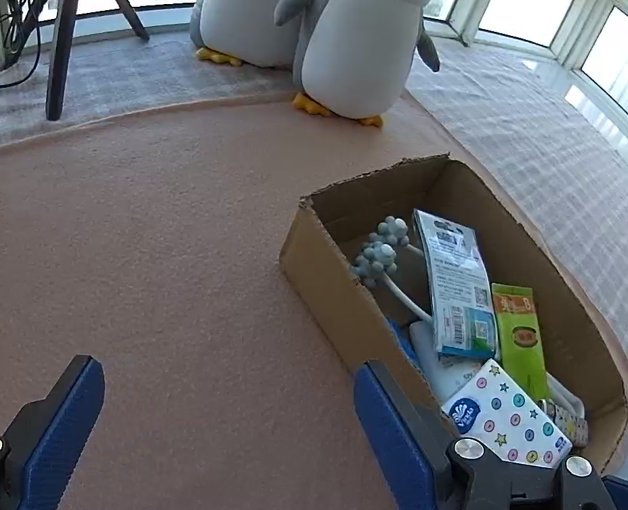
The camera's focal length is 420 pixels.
For the spot at (548,38) and the cardboard box at (312,255), which is farther from the camera?
the spot at (548,38)
Is the spot at (184,141) set back farther from the camera than the spot at (380,432)? (Y/N)
Y
Range to the spot at (89,225) in centimeters? Round it.
26 cm
Less than 100 cm between the lens and the spot at (568,215)? (Y/N)
Y
